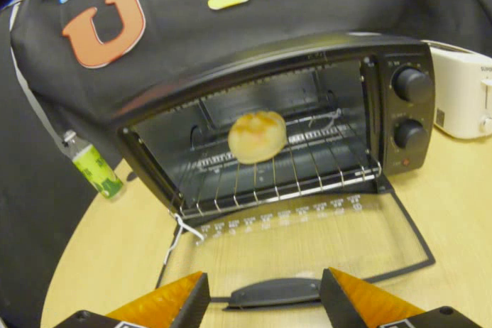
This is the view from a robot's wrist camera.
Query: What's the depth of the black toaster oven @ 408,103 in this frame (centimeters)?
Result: Its depth is about 17.5 centimeters.
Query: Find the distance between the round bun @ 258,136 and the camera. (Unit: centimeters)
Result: Roughly 24.1 centimeters.
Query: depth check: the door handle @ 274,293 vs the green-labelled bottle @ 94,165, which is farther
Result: It's the green-labelled bottle.
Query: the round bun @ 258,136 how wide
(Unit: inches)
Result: Roughly 2.6 inches.
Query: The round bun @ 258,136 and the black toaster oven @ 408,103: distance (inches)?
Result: That's roughly 6.5 inches.
